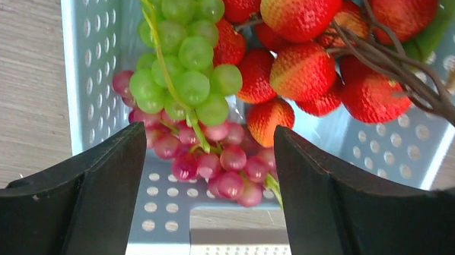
side offset the light blue perforated basket seen at (84,49): left by 5.9 cm
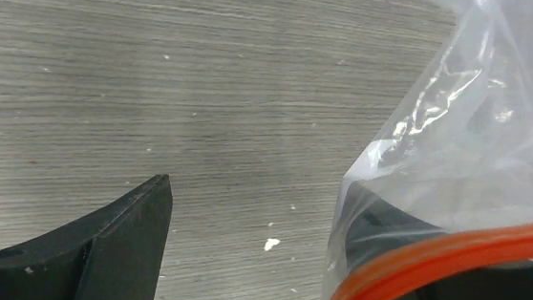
side offset the zipper strip seen at (431,262): right by 3.6 cm
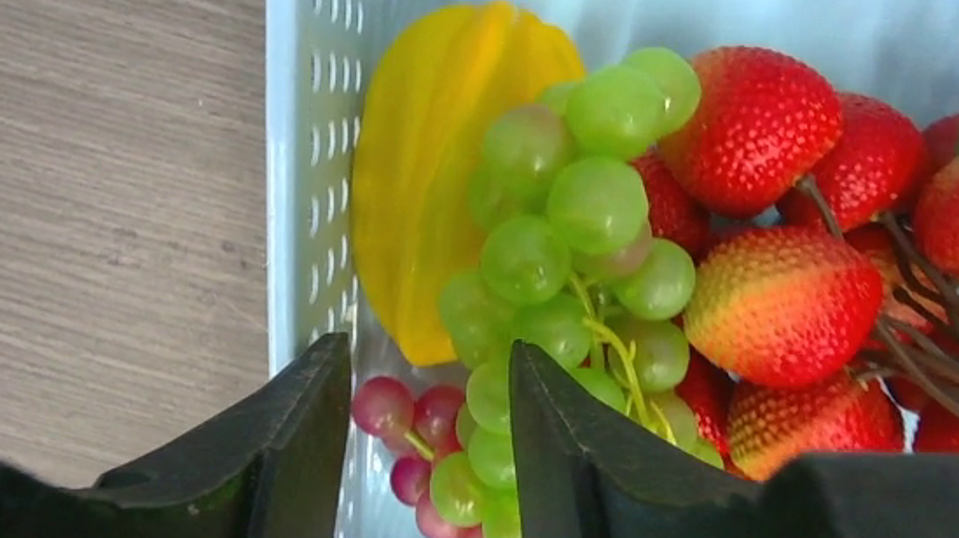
side offset the grapes seen at (568,227): right by 2.6 cm
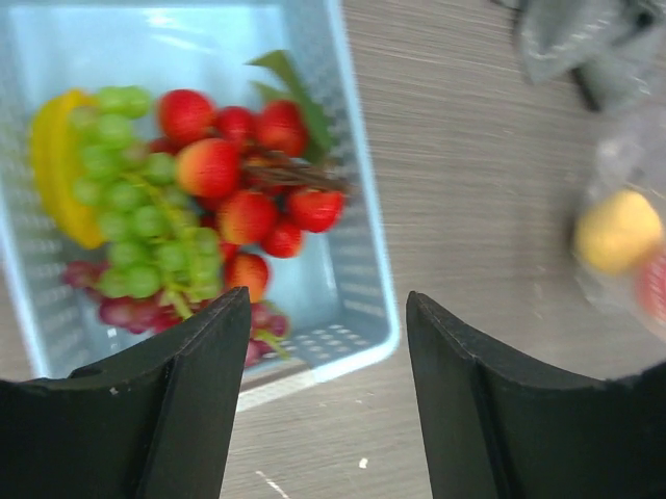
side offset the basket seen at (187,47): left by 11.0 cm
